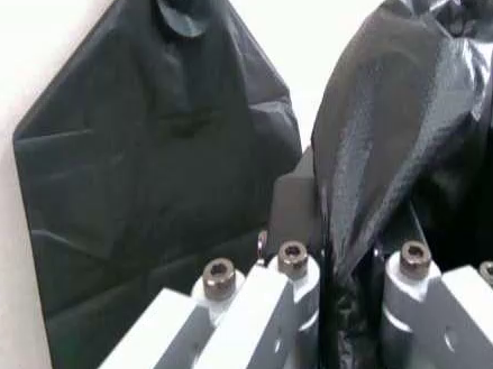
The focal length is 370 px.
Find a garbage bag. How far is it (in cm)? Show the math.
Location: (153, 149)
Edges: (17, 166), (294, 117)
Size in pixels = sqrt((294 - 17)**2 + (166 - 117)**2) = 281 px
Real size ~ 29.8 cm
Distance from the camera = focal length * real size / size in pixels = 370 * 29.8 / 281 = 39.2 cm
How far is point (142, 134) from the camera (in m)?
0.364
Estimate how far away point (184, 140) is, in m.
0.393
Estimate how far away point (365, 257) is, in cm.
10.1
